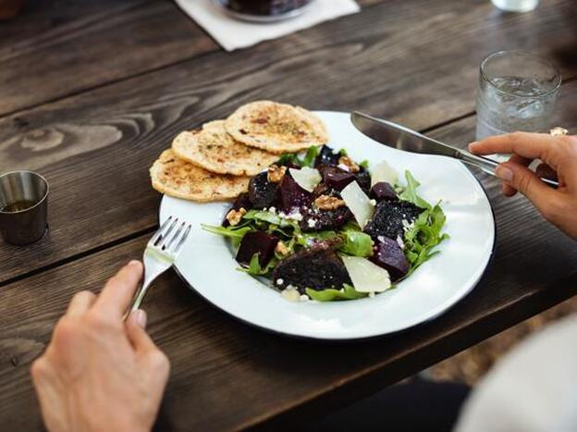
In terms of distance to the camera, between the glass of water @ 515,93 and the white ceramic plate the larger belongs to the glass of water.
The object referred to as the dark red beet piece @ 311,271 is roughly 2.2 inches long.
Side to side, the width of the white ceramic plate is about 9.7 inches.
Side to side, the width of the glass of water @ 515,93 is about 3.3 inches.
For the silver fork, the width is 1.0 inches.
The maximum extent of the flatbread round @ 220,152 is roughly 3.5 inches.
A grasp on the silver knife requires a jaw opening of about 0.7 inches.
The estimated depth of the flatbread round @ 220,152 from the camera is 42.5 inches.
